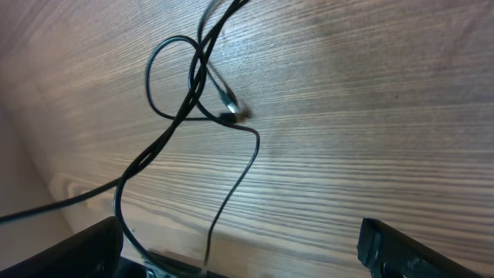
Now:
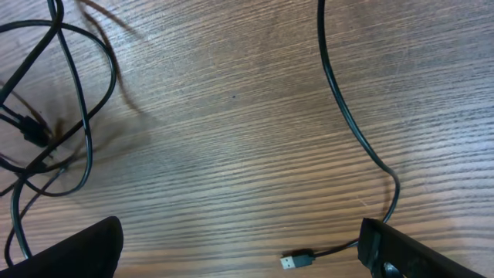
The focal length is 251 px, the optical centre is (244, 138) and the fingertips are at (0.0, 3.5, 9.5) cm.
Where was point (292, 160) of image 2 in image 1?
[440, 168]
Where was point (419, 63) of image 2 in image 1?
out of view
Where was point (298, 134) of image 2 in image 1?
[457, 144]
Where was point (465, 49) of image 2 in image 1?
out of view
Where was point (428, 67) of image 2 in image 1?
out of view
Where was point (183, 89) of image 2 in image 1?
[347, 83]
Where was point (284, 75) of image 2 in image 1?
[460, 83]
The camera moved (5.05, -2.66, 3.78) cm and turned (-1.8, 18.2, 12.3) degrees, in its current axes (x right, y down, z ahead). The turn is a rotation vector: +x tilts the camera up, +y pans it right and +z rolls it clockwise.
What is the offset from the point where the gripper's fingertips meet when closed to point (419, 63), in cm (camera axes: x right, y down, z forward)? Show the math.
Match in image 1: out of view, so can't triangulate
Depth ≈ 15.4 cm
Right of the camera ≈ 10.9 cm
Down from the camera ≈ -4.6 cm
From the fingertips = (right, down, depth) - fingertips = (10.9, -4.6, 15.4) - (0.0, 3.5, 9.5) = (10.9, -8.1, 5.9) cm
Is that point where the fingertips would close? no
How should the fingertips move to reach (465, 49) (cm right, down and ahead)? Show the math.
Match in image 1: out of view, so can't triangulate
Depth ≈ 14.7 cm
Right of the camera ≈ 13.1 cm
Down from the camera ≈ -5.3 cm
From the fingertips = (right, down, depth) - fingertips = (13.1, -5.3, 14.7) - (0.0, 3.5, 9.5) = (13.1, -8.8, 5.2) cm
Is that point where the fingertips would close? no
